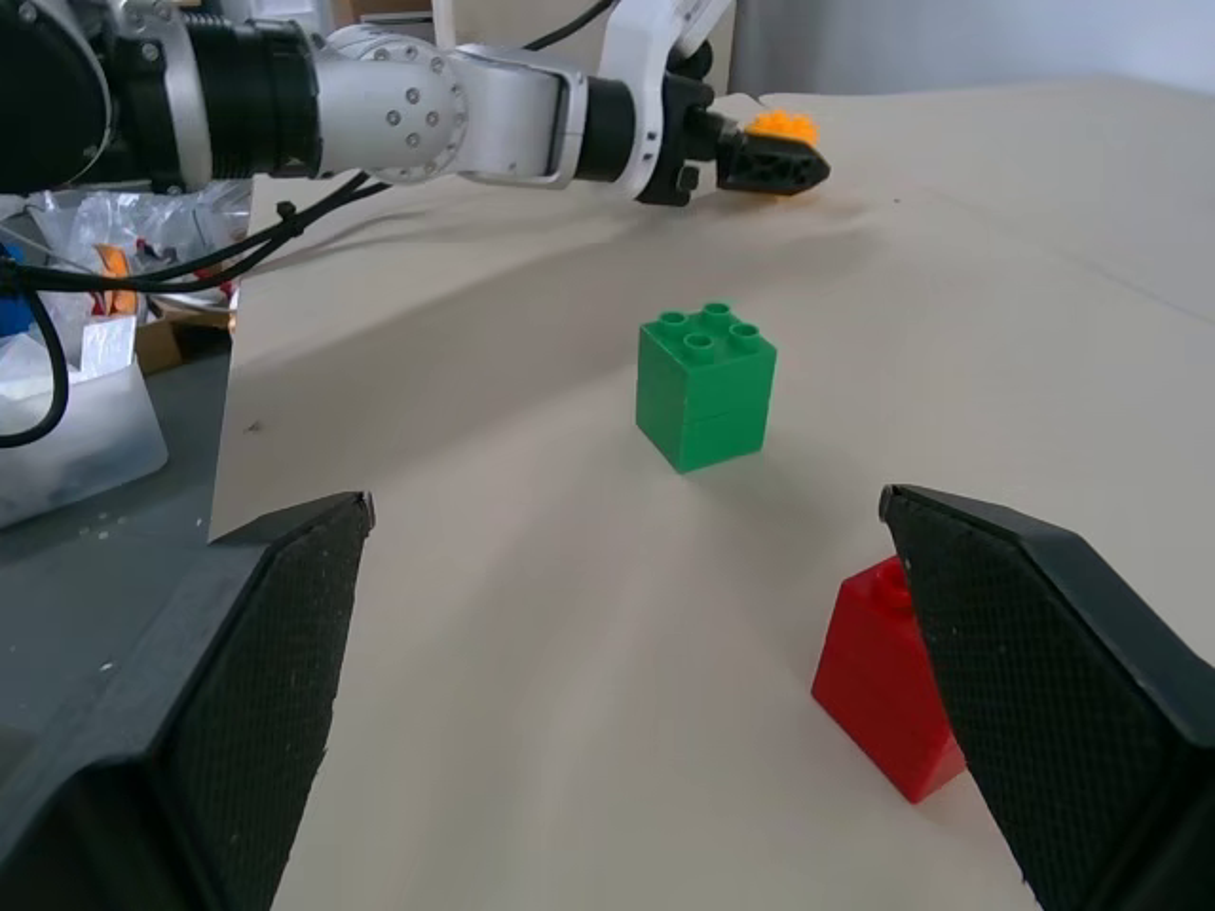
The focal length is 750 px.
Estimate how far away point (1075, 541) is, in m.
0.076
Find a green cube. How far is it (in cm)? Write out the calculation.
Pixel: (707, 386)
Edges: (706, 304), (706, 465)
Size in pixels = 465 - 304 = 161 px
Physical size: about 5.2 cm
Distance from the camera = focal length * physical size / size in pixels = 750 * 5.2 / 161 = 24.2 cm
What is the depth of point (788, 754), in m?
0.165
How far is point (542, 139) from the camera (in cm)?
35.3
